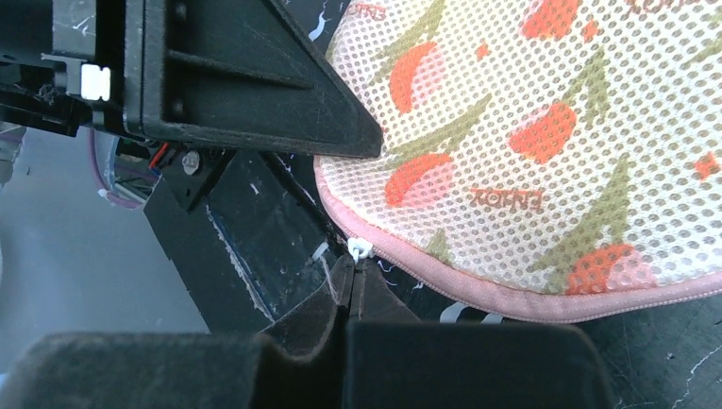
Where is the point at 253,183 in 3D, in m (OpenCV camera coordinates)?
(-0.077, -0.015, 0.297)

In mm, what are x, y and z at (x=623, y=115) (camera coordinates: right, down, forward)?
(77, -26, 117)

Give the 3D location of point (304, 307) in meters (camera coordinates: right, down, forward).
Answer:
(-0.013, 0.023, 0.092)

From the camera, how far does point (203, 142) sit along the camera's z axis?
0.138 meters

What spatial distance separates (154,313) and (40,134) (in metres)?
0.345

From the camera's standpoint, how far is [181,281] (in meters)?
0.327

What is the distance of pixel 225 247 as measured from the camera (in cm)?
30.2

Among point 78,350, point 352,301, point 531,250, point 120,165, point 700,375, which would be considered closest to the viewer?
point 78,350

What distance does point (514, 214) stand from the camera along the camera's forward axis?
4.95 inches

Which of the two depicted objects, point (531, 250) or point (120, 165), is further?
point (120, 165)

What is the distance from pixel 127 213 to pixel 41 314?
200 millimetres

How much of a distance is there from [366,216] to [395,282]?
0.083 meters

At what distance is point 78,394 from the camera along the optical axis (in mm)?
31

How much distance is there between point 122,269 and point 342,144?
0.319m

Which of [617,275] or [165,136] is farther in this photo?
[165,136]

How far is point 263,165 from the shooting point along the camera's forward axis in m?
0.293

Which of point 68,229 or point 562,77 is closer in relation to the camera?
point 562,77

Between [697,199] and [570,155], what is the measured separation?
0.112 feet

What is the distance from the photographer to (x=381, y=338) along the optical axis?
3.3 cm

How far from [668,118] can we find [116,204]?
429 mm

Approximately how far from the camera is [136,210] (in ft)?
1.237

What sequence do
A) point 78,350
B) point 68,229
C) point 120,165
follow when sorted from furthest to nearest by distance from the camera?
point 68,229 → point 120,165 → point 78,350

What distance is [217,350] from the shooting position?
0.033 m
